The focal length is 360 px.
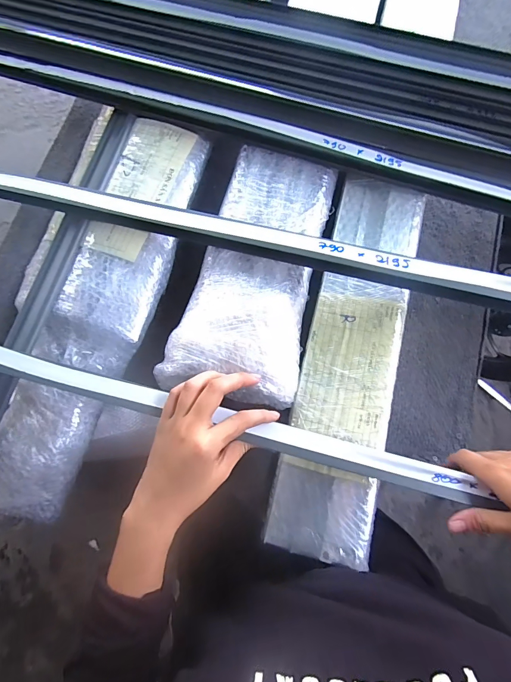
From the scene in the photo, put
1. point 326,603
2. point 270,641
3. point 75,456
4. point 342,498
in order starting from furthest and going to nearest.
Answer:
point 75,456, point 342,498, point 326,603, point 270,641

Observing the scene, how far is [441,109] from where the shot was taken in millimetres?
413

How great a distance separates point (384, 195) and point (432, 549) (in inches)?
51.86

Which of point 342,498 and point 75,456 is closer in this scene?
point 342,498

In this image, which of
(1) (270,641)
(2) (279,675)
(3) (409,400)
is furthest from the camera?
(3) (409,400)

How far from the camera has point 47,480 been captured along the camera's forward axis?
40.2cm

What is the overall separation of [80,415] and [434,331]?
0.465 meters

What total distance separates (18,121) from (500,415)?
8.132 ft

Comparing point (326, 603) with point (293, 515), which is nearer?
point (326, 603)

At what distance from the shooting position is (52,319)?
437 millimetres

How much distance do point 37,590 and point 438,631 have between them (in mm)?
1498

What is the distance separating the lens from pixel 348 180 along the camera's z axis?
458mm

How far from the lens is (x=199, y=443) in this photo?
29.6cm

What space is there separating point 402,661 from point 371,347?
10.24 inches

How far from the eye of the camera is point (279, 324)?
1.267ft

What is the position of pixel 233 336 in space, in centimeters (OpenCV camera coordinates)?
(-2.3, -0.5, 37.3)

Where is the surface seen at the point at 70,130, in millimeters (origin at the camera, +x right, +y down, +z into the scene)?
(-304, -347, 586)

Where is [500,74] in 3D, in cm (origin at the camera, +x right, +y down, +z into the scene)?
(27.3, -29.7, 39.7)

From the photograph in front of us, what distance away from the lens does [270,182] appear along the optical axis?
43.4 cm

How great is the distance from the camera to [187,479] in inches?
12.02

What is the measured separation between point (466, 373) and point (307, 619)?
36.3 centimetres

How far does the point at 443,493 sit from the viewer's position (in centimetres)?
33.2
